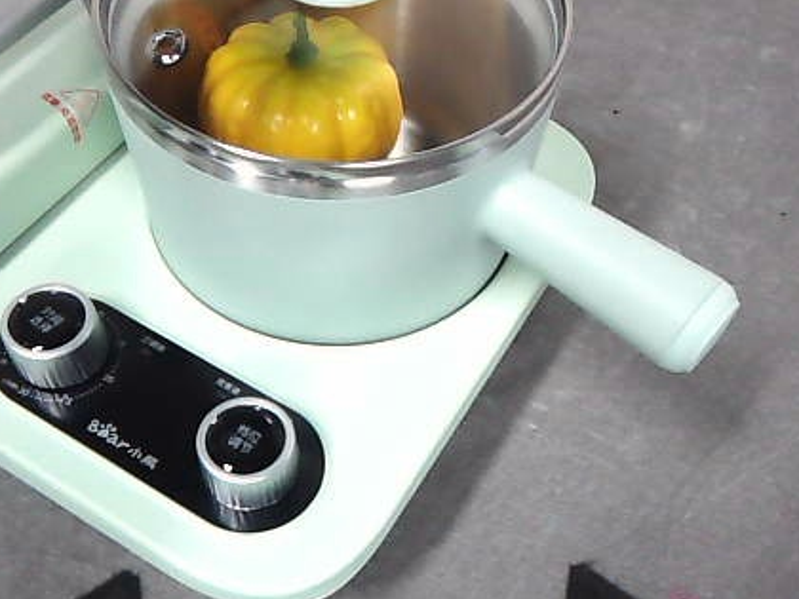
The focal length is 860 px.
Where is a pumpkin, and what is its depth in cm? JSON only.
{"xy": [301, 90], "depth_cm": 32.3}
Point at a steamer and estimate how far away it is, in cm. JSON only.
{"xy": [318, 240], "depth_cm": 27.4}
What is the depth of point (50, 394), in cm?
30.8
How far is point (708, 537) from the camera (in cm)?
34.7
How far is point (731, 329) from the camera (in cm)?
40.0
